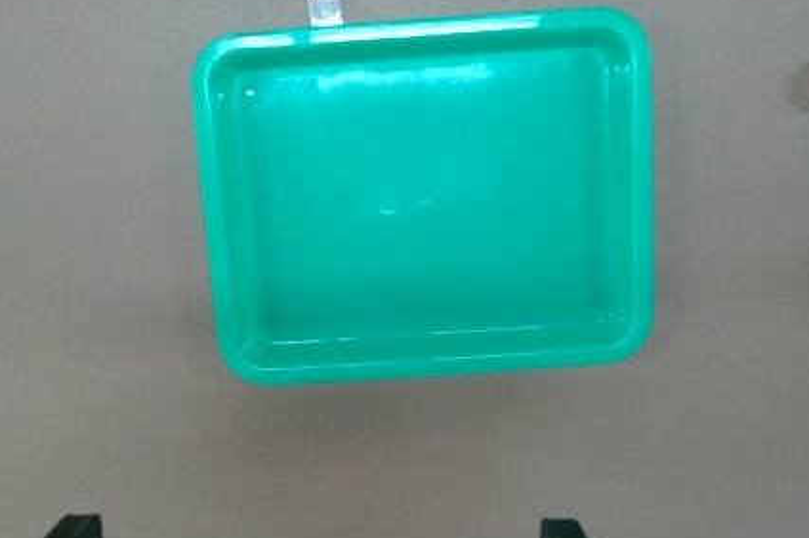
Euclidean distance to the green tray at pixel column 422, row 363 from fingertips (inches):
16
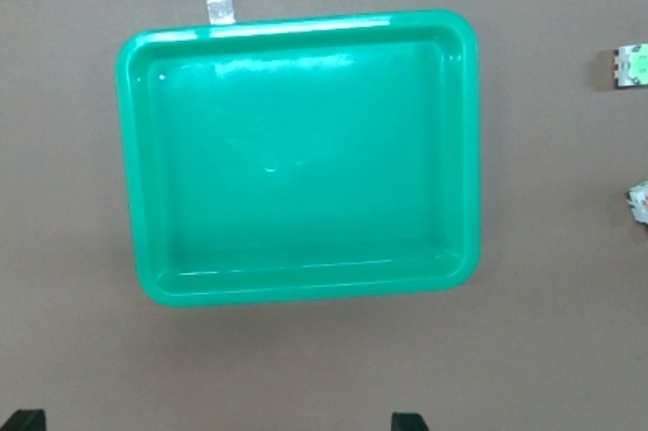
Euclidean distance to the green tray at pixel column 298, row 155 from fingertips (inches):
17
